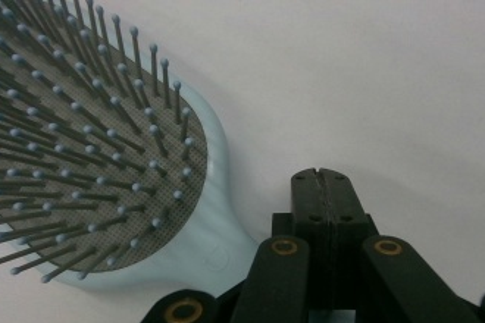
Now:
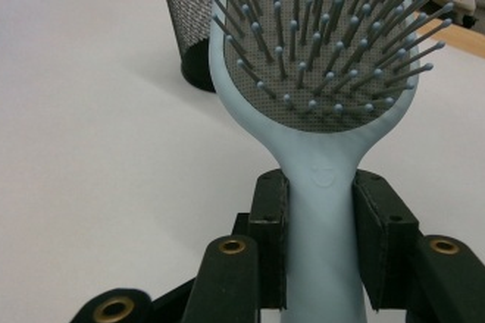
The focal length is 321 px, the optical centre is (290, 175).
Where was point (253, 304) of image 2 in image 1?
on the gripper
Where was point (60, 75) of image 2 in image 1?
out of view
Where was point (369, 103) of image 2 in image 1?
moved
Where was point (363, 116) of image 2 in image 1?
moved
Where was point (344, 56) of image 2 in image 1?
moved
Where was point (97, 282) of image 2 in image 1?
out of view
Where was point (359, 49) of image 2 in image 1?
moved
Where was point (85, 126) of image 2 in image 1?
out of view
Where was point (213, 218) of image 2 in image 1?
out of view
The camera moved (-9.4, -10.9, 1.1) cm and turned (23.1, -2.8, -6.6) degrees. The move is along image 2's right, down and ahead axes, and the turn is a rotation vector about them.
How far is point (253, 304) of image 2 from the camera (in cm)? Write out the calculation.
In image 1: it moves with the camera, so can't triangulate
Estimated depth ≈ 5.4 cm
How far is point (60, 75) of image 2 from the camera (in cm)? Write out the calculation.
In image 1: out of view, so can't triangulate
Estimated depth ≈ 26.8 cm
